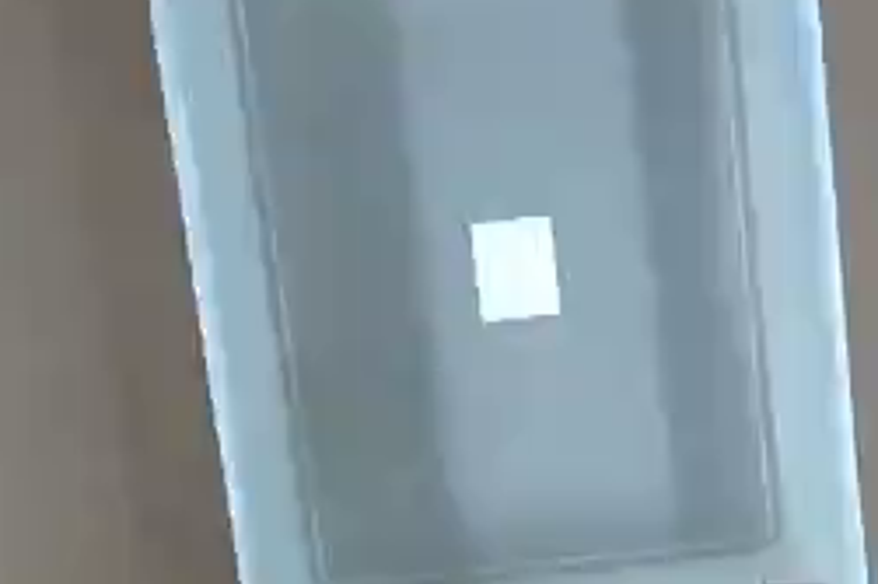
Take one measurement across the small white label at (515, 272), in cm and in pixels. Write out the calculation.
Actual size ≈ 4.4 cm
Endpoints: (510, 222), (520, 320)
Size in the image = √((520 − 510)² + (320 − 222)²) = 99 px
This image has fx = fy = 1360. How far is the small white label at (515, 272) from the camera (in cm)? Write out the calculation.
Distance from the camera = focal length × actual size ÷ size in the image = 1360 × 4.4 ÷ 99 = 60.4 cm
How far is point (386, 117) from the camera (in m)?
0.59
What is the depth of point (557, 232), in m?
0.60
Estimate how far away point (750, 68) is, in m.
0.57
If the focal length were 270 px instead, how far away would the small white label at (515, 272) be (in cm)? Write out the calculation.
Distance from the camera = focal length × actual size ÷ size in the image = 270 × 4.4 ÷ 99 = 12.0 cm
